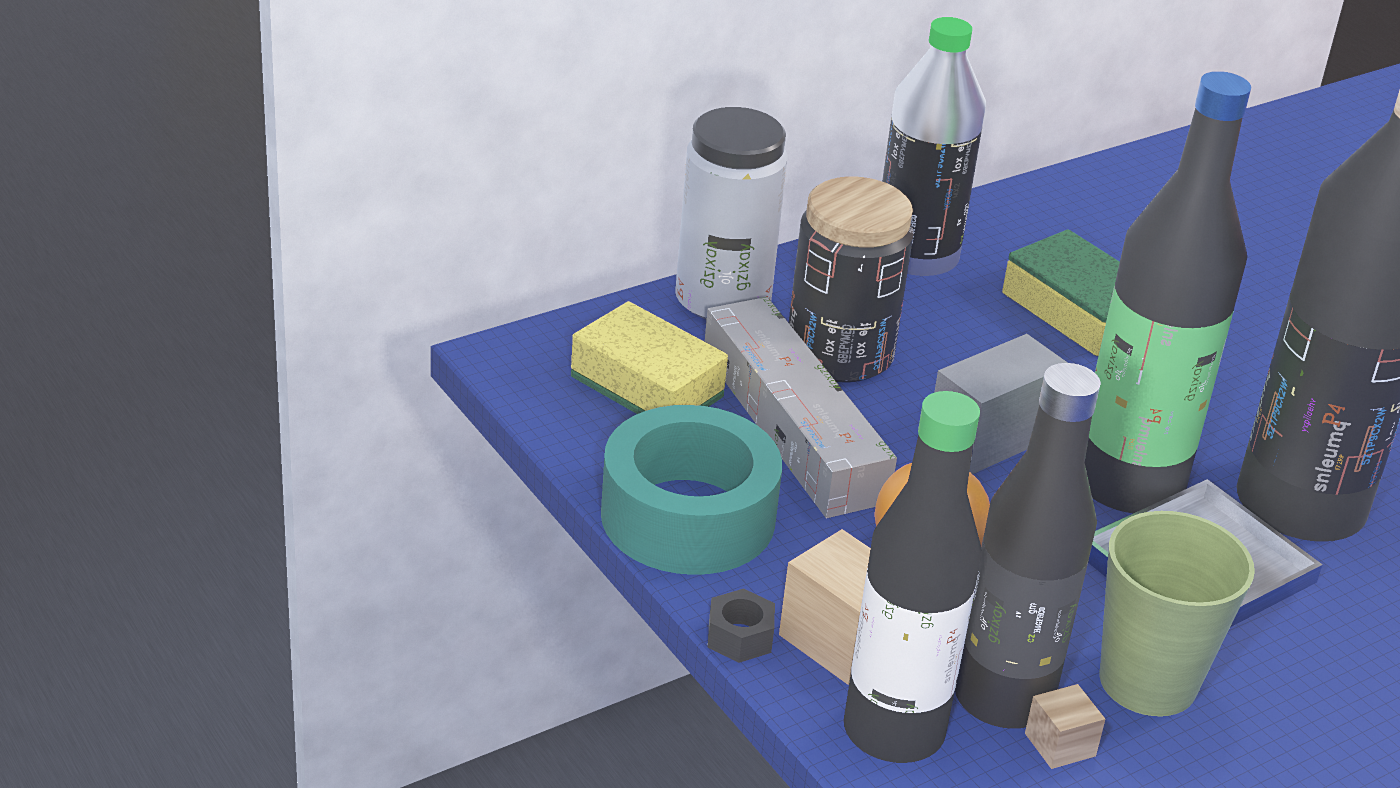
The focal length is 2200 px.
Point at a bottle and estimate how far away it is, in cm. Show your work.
Position in the image: (1033, 559)
Edges: (984, 533), (1088, 556)
Apparent size = √((1088 − 984)² + (556 − 533)²) = 107 px
True size ≈ 5.9 cm
Distance = focal length × true size ÷ apparent size = 2200 × 5.9 ÷ 107 = 121.3 cm
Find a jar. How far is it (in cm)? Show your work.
Position in the image: (730, 209)
Edges: (724, 304), (740, 107)
Apparent size = √((740 − 724)² + (304 − 107)²) = 198 px
True size ≈ 14.1 cm
Distance = focal length × true size ÷ apparent size = 2200 × 14.1 ÷ 198 = 156.7 cm
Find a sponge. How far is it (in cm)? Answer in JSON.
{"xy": [1064, 285], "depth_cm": 160.8}
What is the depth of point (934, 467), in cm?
115.1
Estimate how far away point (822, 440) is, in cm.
143.1
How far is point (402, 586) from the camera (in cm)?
201.8
